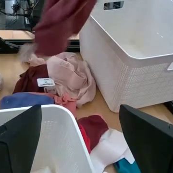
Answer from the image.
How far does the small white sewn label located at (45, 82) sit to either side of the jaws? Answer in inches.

2.8 in left

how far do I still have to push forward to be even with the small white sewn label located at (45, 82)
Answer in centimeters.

33.3 cm

